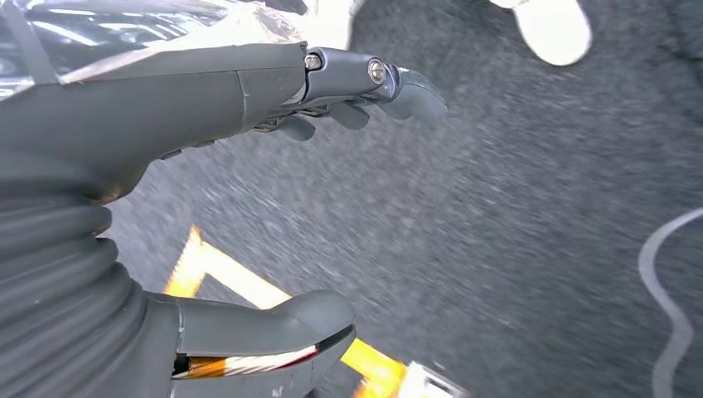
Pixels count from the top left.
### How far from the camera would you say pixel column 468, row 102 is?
73.3 cm.

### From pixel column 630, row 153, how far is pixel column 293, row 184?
68.6 cm.

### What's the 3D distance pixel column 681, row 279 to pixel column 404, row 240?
51.8 cm.

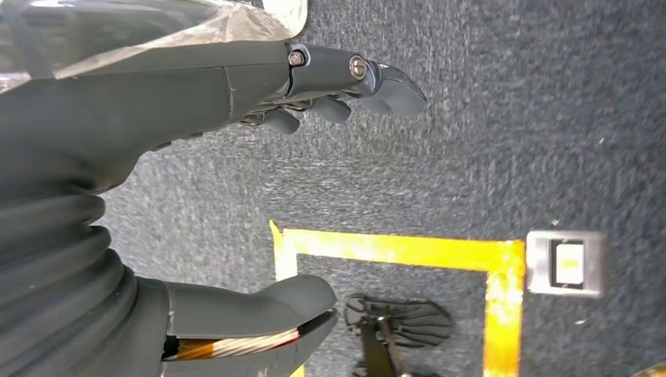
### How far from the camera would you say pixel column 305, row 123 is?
82.1 cm.

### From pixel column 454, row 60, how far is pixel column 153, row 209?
100.4 cm.

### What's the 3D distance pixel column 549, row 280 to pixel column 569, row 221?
12.1 cm.

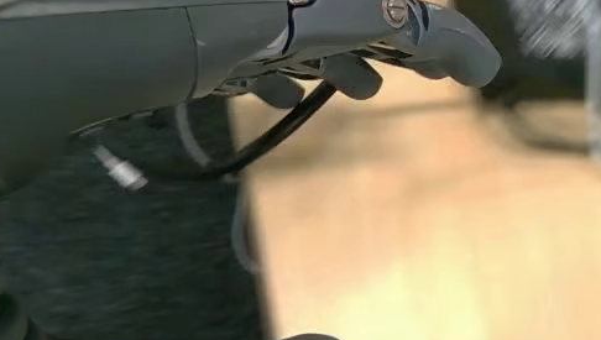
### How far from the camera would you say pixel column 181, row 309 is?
93.3 cm.

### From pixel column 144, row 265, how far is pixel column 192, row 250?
8.5 cm.

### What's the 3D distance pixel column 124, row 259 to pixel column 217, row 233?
16.5 cm.

